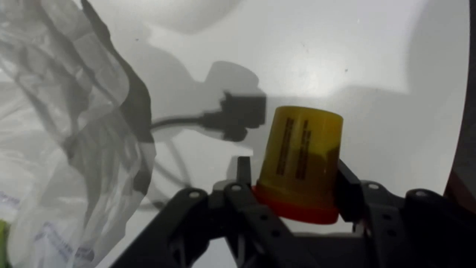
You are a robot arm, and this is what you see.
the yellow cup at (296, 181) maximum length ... 5.9 cm.
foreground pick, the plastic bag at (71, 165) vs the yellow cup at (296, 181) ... The yellow cup.
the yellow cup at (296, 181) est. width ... 3.9 cm.
